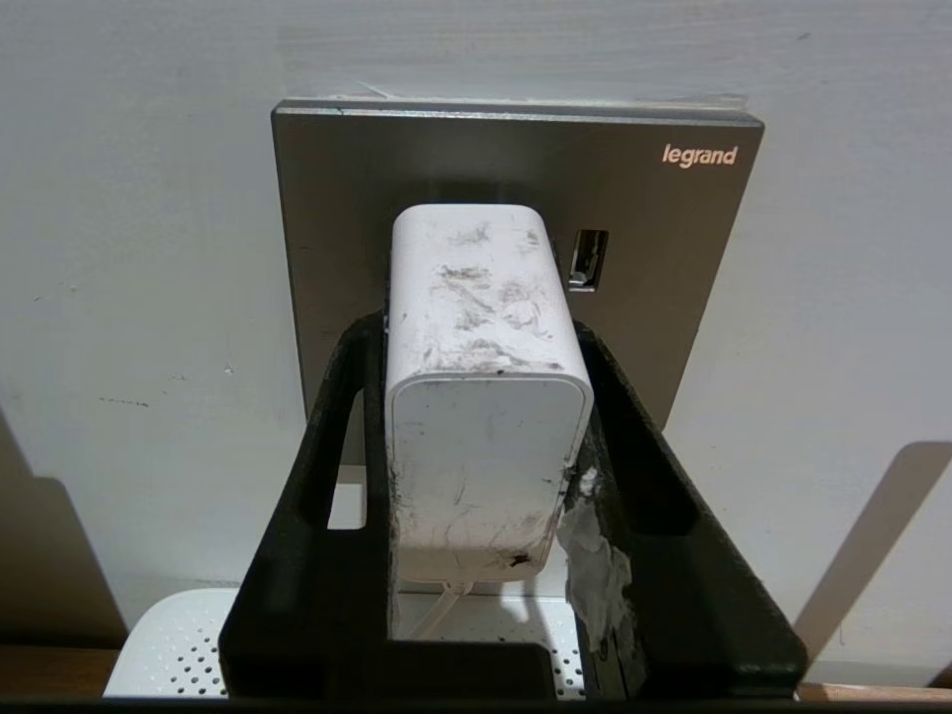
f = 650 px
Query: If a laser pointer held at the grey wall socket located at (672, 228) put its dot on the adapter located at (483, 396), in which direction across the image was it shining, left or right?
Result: left
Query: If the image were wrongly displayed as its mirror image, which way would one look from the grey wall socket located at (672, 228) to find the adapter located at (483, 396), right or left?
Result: right
